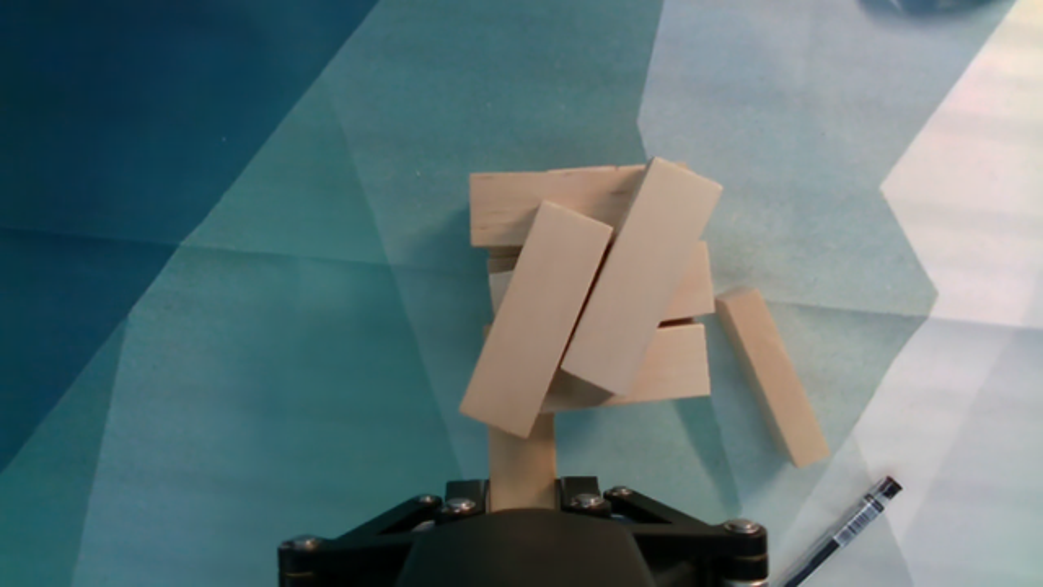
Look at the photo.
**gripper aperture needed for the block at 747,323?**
Best guess: 1.8 cm.

